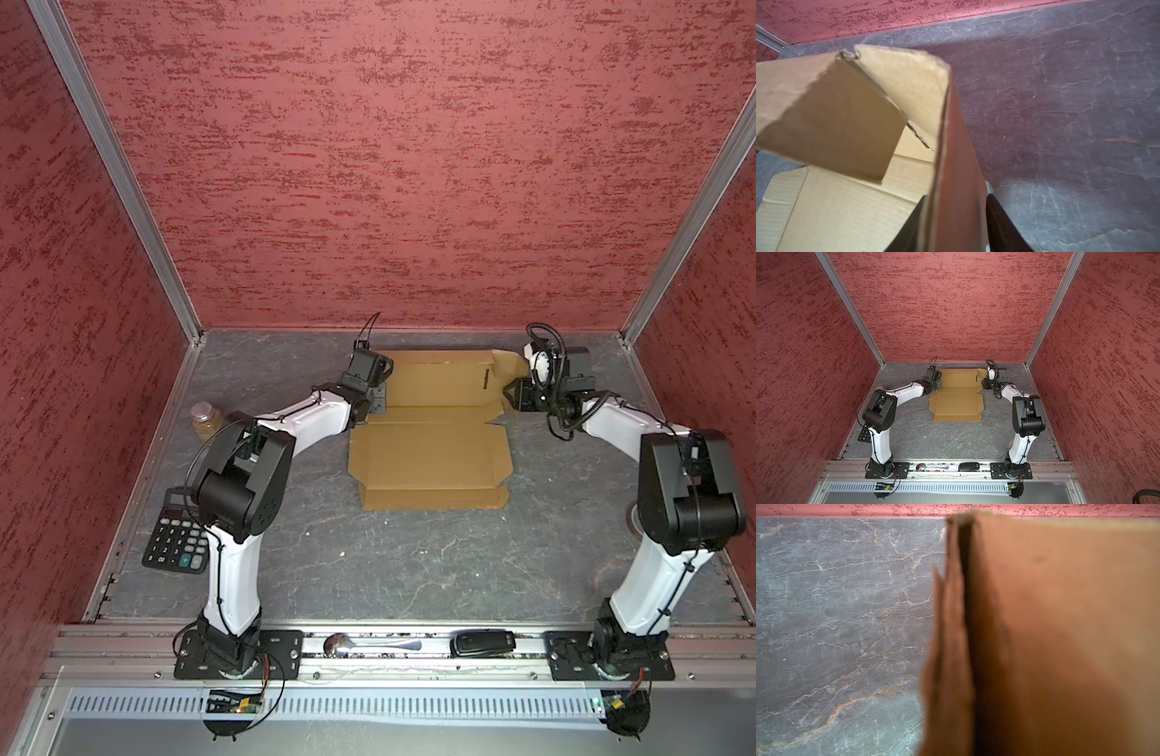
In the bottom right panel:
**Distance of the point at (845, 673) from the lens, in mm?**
167 millimeters.

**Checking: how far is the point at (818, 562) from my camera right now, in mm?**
211 millimeters.

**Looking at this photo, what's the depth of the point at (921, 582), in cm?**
20.5 centimeters.

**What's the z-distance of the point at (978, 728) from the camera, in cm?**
17.9 centimeters.

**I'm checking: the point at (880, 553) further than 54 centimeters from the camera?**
No.

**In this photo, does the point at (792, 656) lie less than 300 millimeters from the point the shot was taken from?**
Yes.

